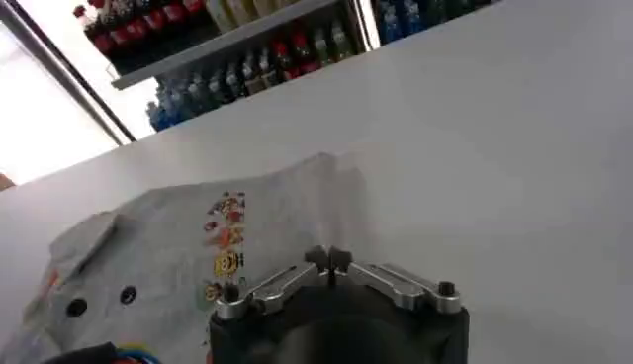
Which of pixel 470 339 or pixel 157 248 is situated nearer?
pixel 470 339

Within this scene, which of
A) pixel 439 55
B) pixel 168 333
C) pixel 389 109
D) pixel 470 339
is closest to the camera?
pixel 470 339

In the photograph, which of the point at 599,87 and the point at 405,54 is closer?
the point at 599,87

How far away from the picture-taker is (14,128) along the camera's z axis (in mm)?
2055

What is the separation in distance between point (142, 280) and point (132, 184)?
20.2 centimetres

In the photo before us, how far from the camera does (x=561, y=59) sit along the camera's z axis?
30.6 centimetres

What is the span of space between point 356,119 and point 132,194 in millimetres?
292

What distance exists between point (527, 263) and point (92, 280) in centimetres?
34.1

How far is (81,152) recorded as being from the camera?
7.224 feet

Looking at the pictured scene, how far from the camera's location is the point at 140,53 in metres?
1.166

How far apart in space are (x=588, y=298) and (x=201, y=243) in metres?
0.267

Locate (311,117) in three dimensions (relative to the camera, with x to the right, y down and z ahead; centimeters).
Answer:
(-1.1, -8.4, 38.7)

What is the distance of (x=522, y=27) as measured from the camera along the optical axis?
0.369 meters

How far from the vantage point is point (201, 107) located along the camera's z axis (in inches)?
50.44

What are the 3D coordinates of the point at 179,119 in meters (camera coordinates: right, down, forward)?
(-0.564, -0.275, 1.304)

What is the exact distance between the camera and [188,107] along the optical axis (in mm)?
1272

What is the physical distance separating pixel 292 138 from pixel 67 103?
221.5 centimetres

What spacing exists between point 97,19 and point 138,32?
150mm

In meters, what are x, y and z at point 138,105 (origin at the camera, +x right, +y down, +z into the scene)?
(-1.087, -0.495, 1.946)

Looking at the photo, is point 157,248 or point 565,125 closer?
point 565,125

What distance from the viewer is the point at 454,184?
24.6cm

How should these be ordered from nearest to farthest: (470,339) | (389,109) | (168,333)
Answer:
(470,339) < (168,333) < (389,109)

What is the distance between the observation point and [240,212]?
0.298 metres
